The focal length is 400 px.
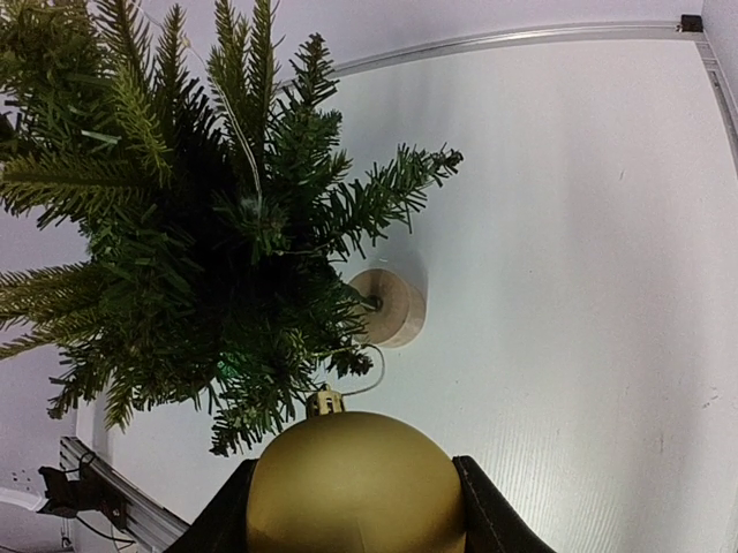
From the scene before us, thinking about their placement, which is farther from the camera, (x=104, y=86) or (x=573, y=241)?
(x=573, y=241)

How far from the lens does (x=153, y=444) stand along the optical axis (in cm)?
55.2

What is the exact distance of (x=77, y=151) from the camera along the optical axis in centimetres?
11.3

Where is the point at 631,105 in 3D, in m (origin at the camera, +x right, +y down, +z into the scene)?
(0.302, -0.192, 0.343)

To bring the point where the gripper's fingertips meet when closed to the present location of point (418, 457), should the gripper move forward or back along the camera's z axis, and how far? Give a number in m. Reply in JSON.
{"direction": "back", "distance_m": 0.020}

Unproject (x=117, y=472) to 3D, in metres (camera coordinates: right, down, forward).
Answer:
(-0.462, 0.372, 0.590)

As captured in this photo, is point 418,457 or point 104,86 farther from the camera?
point 104,86

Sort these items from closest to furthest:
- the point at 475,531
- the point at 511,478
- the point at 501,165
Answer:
the point at 475,531
the point at 511,478
the point at 501,165

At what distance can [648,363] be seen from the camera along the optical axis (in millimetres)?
287

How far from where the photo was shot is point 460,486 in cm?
7.4

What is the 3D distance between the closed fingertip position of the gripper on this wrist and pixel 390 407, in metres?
0.31

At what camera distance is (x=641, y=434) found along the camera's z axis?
0.27 metres

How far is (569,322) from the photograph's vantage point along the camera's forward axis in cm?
33.3

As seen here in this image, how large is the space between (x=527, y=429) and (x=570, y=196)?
0.760 ft

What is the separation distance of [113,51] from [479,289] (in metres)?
0.36

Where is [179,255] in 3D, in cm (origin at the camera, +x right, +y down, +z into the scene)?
(-6.9, -0.8, 14.0)

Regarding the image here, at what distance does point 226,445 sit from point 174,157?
133 mm

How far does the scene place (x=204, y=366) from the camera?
13.5cm

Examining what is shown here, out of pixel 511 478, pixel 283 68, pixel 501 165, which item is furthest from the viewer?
pixel 283 68

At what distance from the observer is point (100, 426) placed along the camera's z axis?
2.107ft

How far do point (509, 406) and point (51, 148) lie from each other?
380mm

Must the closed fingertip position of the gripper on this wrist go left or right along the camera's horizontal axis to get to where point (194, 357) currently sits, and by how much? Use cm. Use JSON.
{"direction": "left", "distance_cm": 5.9}

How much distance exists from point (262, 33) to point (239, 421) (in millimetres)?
187

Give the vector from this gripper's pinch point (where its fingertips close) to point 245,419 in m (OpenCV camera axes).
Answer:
(-0.052, 0.013, 0.074)

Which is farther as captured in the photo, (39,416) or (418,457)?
(39,416)

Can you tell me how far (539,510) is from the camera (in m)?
0.30

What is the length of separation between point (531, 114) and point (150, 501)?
0.80m
